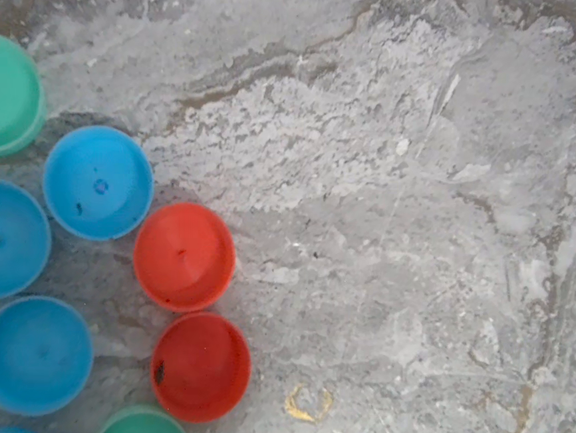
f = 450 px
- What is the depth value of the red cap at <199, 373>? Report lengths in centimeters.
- 12.0 centimeters
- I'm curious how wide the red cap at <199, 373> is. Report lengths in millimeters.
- 26 millimeters
